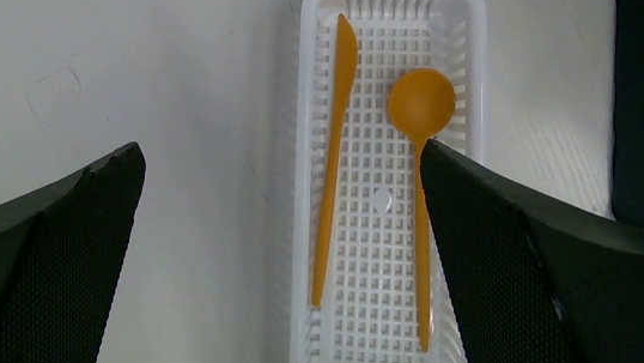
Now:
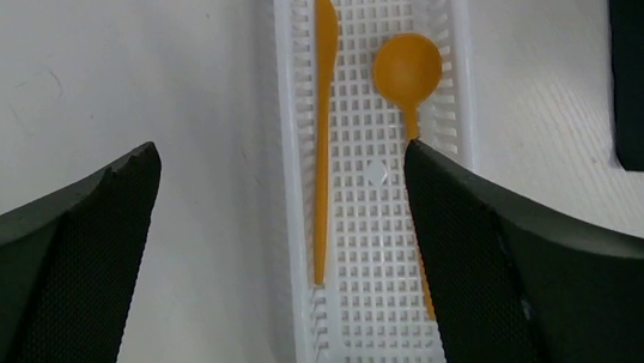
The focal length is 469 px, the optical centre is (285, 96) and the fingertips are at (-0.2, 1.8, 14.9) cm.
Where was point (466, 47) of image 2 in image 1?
[481, 87]
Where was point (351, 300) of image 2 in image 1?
[345, 324]
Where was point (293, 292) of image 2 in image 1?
[292, 311]
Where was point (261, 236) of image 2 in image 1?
[263, 252]
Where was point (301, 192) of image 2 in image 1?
[308, 212]
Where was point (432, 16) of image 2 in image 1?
[450, 54]
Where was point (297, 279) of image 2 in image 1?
[297, 298]
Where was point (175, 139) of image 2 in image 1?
[185, 148]
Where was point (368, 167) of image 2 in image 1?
[375, 194]
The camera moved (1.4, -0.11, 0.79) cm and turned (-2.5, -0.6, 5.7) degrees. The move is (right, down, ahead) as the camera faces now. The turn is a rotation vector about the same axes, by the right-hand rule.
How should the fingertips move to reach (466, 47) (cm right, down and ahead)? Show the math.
Same point in image 1: (481, 87)
Lens distortion: small, but the parallax is too slight for a reliable depth
Depth by eye ≈ 25.4 cm
Right of the camera = (x − centre x) × depth / focal length = (466 − 285) × 25.4 / 469 = 9.8 cm
Down from the camera = (y − centre y) × depth / focal length = (47 − 96) × 25.4 / 469 = -2.7 cm
From the fingertips = (right, down, depth) − fingertips = (9.8, -2.7, 25.4) − (-0.2, 1.8, 14.9) = (10.0, -4.5, 10.5) cm
Between the fingers? no
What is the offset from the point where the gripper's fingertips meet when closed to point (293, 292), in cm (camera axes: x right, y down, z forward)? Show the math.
Same point in image 1: (292, 311)
Lens distortion: small
Corrected for the turn = (292, 311) rotated by (2.5, 0.6, -5.7) degrees = (317, 285)
Parallax in x = 317 − 293 = 24 px
Pixels from centre = 317 − 285 = 32 px
Depth = (focal length × move right − pixels from centre × move ahead) / parallax = (469 × 1.4 − 32 × 0.79) / 24 = (656.6 − 25.28) / 24 = 631.32 / 24 = 26.3 cm
Right of the camera = (x − centre x) × depth / focal length = (293 − 285) × 26.3 / 469 = 0.4 cm
Down from the camera = (y − centre y) × depth / focal length = (292 − 96) × 26.3 / 469 = 11.0 cm
From the fingertips = (right, down, depth) − fingertips = (0.4, 11.0, 26.3) − (-0.2, 1.8, 14.9) = (0.6, 9.2, 11.4) cm
Between the fingers? no
